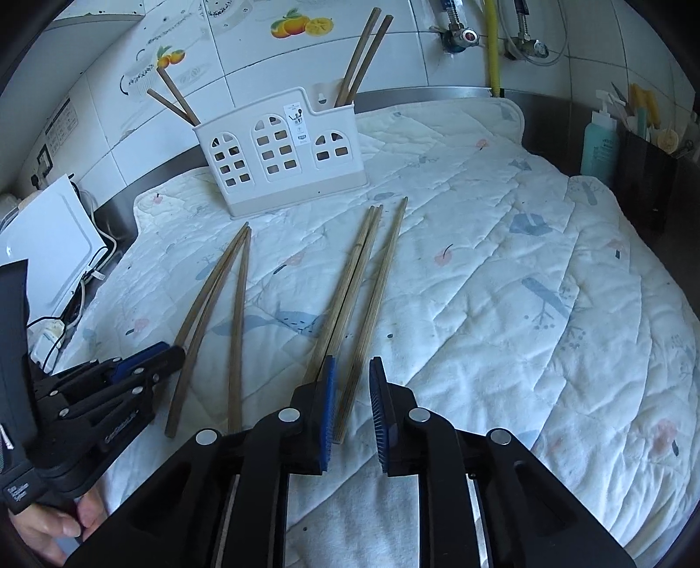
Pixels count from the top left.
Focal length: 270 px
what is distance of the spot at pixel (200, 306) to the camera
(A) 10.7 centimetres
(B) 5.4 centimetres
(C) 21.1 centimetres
(C) 21.1 centimetres
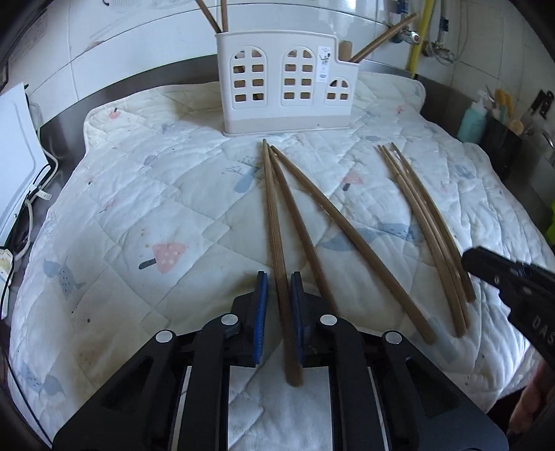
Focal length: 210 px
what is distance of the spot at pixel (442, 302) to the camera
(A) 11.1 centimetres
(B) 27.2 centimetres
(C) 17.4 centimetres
(A) 11.1 centimetres
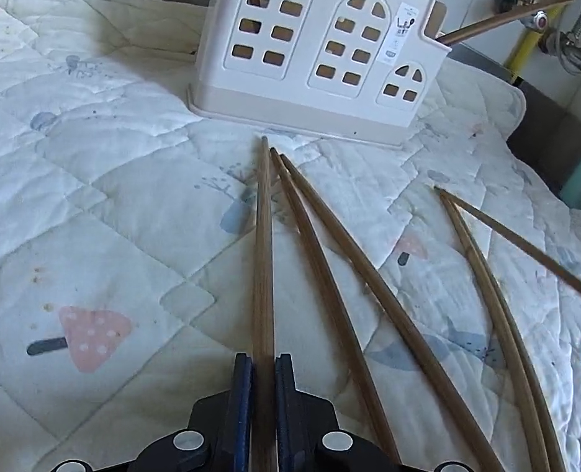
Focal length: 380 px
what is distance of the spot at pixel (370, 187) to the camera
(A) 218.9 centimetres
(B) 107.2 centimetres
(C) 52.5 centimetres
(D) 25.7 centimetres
(D) 25.7 centimetres
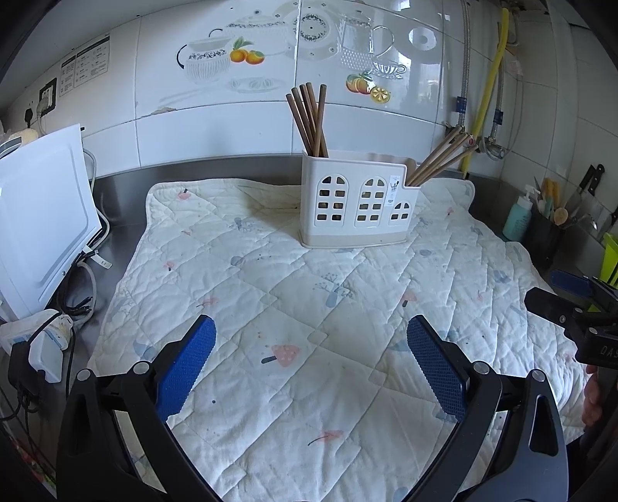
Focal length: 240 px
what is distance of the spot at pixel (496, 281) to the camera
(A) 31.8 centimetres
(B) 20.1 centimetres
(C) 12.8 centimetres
(A) 31.8 centimetres
